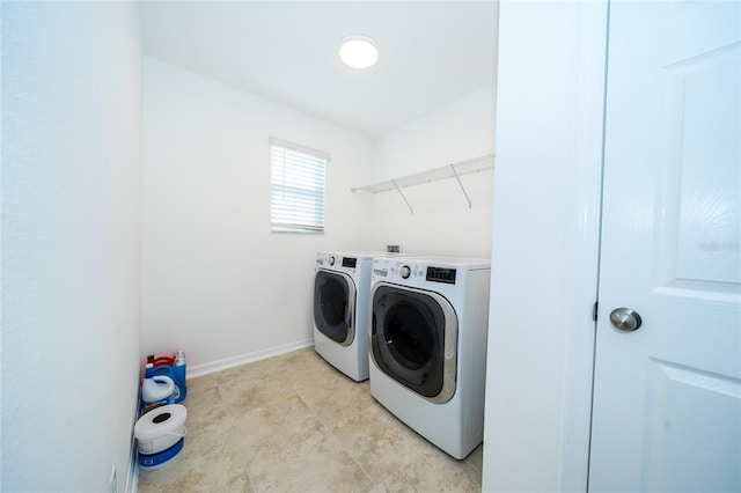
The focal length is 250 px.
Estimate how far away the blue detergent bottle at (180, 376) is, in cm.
173.0
